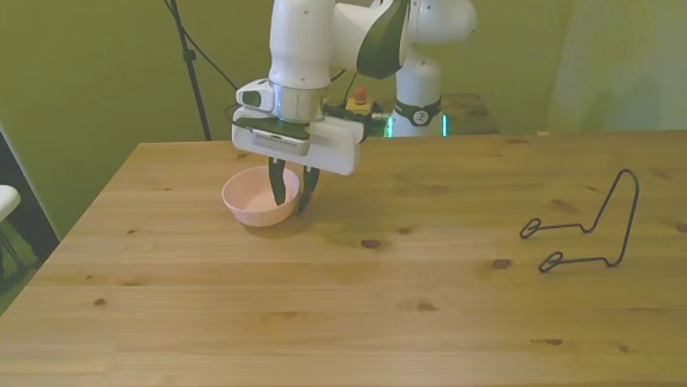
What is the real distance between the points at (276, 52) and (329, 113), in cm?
11.4
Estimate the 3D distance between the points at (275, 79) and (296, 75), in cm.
3.2
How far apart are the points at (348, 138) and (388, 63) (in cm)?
12.1
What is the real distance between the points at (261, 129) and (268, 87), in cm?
7.4
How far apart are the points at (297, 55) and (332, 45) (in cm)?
5.4
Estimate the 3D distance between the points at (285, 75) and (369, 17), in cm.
14.7
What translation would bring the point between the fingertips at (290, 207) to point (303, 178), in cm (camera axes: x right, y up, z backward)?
2.6, 4.8, 4.5
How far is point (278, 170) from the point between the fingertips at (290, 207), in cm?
7.3
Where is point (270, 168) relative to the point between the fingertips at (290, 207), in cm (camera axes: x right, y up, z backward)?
-2.6, 6.3, 3.4
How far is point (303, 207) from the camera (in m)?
0.757
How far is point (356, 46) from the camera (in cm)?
66.9
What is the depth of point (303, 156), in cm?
70.9
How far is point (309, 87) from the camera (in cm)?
64.1
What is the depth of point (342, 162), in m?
0.692
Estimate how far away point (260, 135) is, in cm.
71.6
